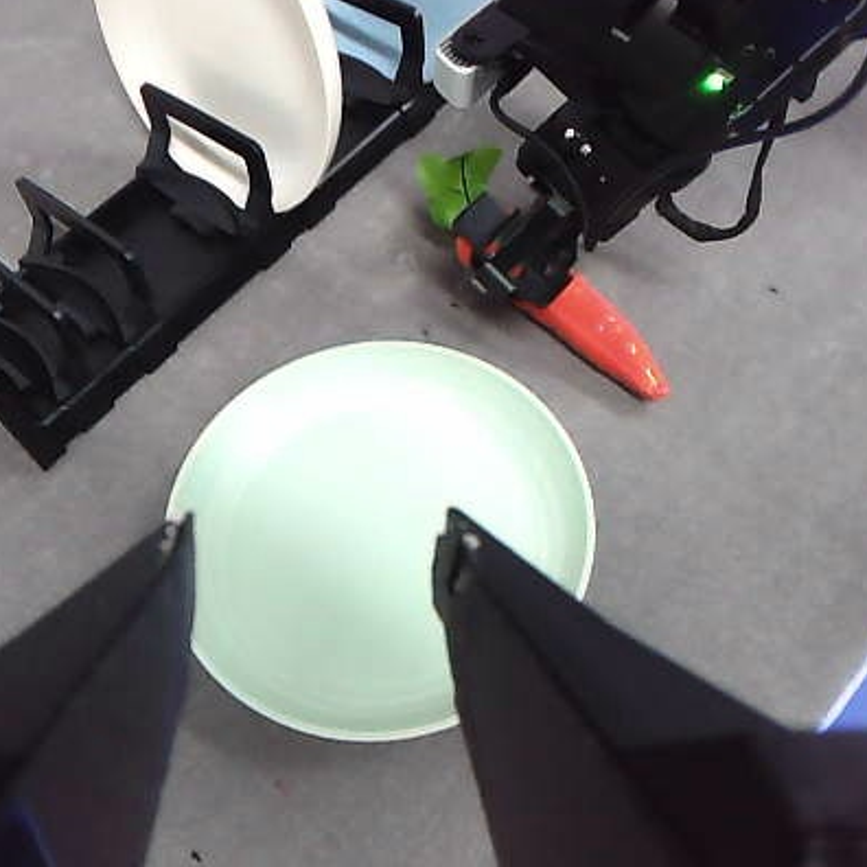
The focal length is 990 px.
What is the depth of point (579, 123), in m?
0.440
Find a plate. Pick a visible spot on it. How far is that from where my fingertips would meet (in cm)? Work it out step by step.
Where the fingertips would meet: at (317, 544), depth ~ 13.3 cm
Plate: at (318, 484), depth ~ 50.7 cm
Forward = object depth - fingertip depth = 50.7 - 13.3 = 37.4 cm
Right of the fingertips ~ 0.0 cm
Down from the fingertips ~ 4.5 cm
Distance = sqrt(forward**2 + right**2 + down**2) = sqrt(37.4**2 + 0.0**2 + 4.5**2) = 37.7 cm
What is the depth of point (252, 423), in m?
0.520
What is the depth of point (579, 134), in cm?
44.2
